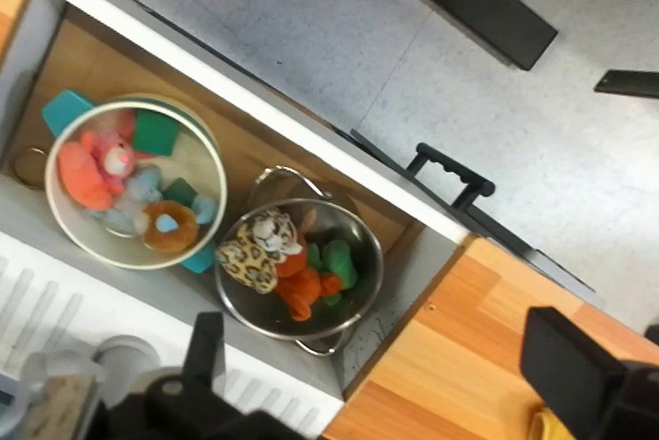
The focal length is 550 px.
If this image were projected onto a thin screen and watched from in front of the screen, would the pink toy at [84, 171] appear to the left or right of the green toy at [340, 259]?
Left
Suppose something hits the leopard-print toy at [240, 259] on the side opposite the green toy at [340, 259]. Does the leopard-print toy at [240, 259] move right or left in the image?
Right
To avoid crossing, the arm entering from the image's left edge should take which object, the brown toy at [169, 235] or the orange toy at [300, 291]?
The brown toy
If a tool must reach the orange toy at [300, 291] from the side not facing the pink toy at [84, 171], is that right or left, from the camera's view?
Right
